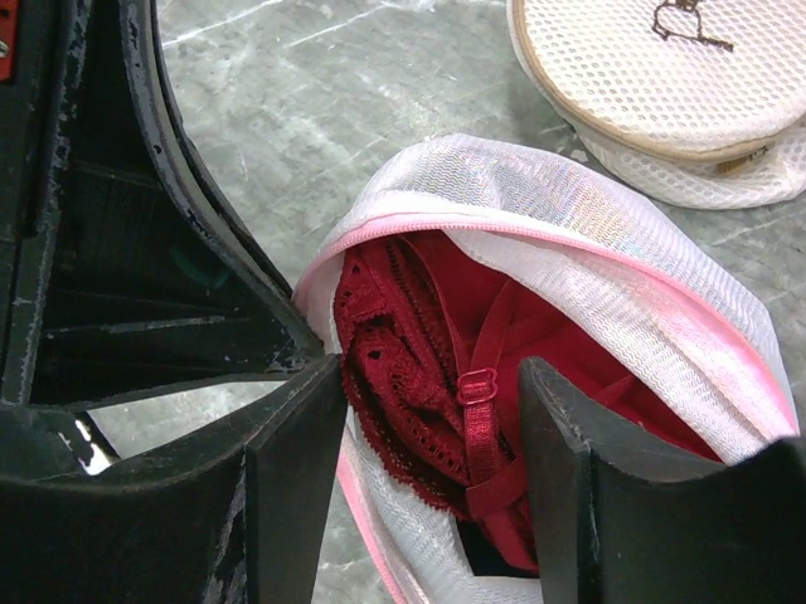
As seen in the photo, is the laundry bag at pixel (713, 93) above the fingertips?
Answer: yes
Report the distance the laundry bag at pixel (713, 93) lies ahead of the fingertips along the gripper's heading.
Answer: around 142mm
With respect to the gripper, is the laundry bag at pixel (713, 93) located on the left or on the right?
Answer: right
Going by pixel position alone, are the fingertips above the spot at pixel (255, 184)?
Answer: no
